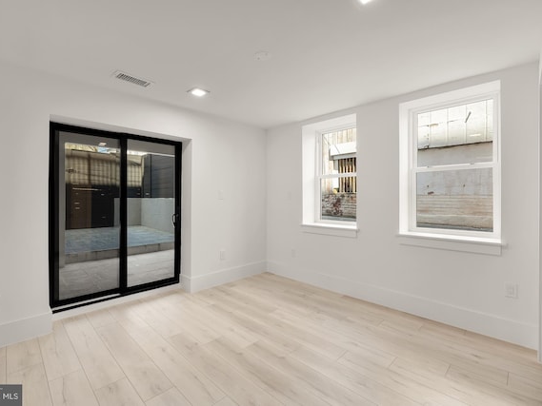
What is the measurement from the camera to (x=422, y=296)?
3.09 m

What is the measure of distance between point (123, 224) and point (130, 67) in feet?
5.88

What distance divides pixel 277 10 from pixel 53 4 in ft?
4.46

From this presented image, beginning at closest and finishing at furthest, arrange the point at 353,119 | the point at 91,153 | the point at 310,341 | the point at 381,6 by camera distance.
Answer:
1. the point at 381,6
2. the point at 310,341
3. the point at 91,153
4. the point at 353,119

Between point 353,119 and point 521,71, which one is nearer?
point 521,71

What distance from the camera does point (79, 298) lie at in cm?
306

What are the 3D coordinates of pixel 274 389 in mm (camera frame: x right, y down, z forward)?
(23, 1252, 1904)

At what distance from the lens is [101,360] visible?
2.16 meters

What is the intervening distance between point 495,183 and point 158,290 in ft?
13.2

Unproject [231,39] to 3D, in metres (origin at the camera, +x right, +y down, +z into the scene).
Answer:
(-0.29, -1.21, 2.09)

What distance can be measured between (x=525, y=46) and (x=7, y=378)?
4514 millimetres

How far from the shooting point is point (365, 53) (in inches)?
91.3

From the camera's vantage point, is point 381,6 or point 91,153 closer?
point 381,6

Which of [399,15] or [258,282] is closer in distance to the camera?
[399,15]

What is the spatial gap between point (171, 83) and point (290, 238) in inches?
107

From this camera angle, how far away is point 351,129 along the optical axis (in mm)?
4123

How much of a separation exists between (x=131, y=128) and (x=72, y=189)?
0.92m

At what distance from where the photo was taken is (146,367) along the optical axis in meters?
2.10

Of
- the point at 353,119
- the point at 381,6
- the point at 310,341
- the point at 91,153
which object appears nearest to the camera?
the point at 381,6

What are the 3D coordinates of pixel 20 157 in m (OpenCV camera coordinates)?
(-2.25, -0.41, 2.46)

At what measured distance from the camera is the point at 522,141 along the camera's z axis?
2.55m

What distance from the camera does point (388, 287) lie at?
3359 mm

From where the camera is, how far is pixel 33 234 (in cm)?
254
